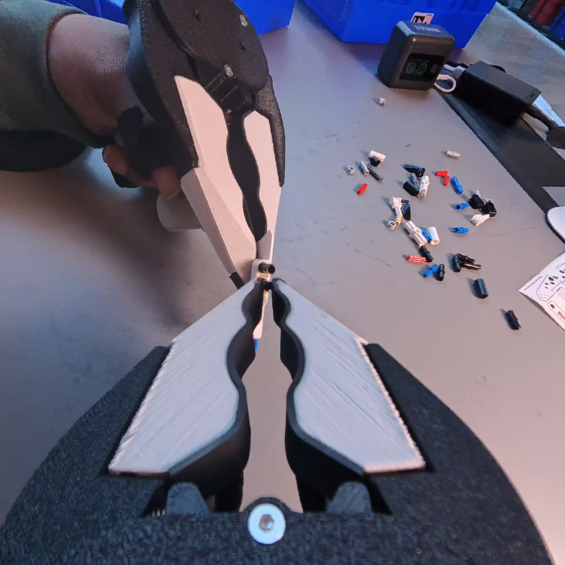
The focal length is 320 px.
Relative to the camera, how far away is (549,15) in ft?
12.83

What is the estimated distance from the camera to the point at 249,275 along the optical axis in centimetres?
16.5

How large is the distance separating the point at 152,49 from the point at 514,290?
0.31 meters

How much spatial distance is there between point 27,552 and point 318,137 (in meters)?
0.39

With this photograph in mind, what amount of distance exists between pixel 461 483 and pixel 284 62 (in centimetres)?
51.6

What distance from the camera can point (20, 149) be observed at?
0.25 m

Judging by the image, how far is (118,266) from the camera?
21.8cm

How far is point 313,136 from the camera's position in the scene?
0.37 m

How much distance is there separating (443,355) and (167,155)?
8.48 inches

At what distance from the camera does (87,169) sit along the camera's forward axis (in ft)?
0.88

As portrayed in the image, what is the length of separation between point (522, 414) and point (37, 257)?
1.110 ft

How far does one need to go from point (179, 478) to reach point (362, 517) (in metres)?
0.03

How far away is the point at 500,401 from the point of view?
0.22m

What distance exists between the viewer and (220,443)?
64 millimetres

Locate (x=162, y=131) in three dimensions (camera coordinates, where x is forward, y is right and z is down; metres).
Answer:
(0.159, -0.057, -0.070)

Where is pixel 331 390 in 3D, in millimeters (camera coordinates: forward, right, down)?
(79, 12, 27)

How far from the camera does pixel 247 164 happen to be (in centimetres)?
18.3

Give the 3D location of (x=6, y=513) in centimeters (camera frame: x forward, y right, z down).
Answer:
(12.9, -12.2, 10.2)
